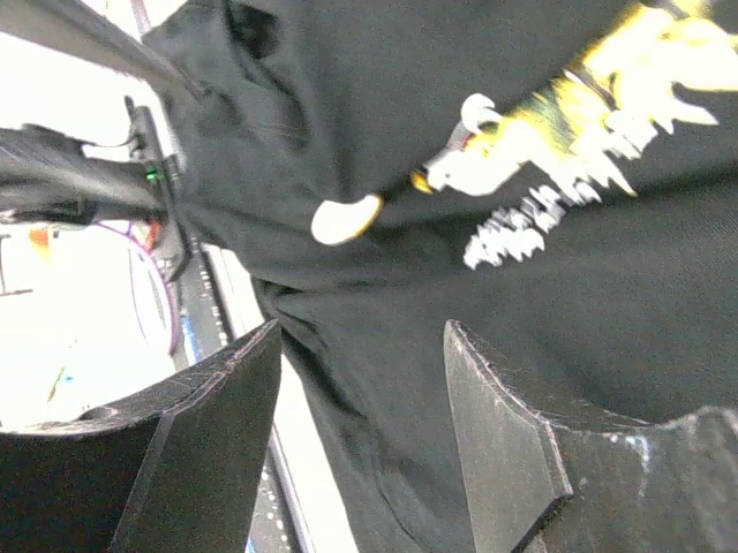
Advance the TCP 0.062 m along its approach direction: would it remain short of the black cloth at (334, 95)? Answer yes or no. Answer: Yes
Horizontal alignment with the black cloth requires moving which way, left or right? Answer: left
